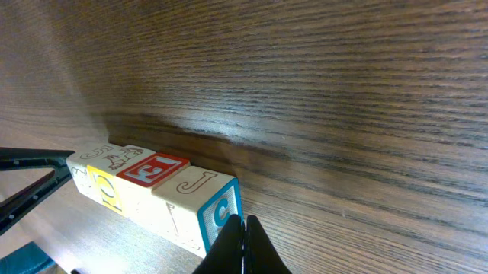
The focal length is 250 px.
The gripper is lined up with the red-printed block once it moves 0.05 m left and 0.00 m up.
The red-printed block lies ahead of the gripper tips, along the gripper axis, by 0.04 m.
